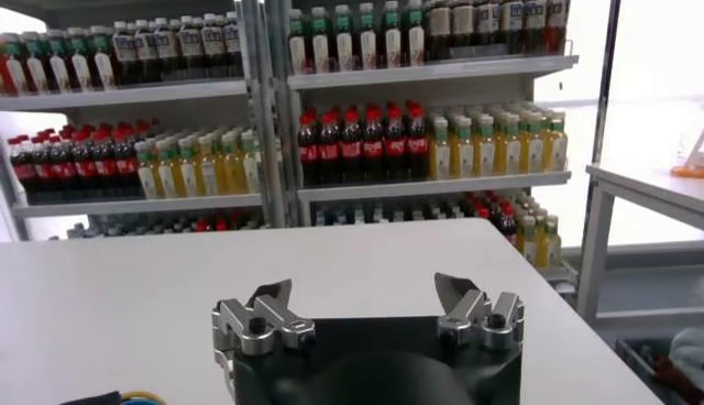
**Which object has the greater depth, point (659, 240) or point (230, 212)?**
point (659, 240)

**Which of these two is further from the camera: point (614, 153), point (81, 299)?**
point (614, 153)

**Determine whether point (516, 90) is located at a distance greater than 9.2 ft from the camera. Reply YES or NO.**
NO

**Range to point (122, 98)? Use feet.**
3.7 ft

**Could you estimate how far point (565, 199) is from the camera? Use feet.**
5.2 ft

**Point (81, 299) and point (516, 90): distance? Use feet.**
4.9 ft

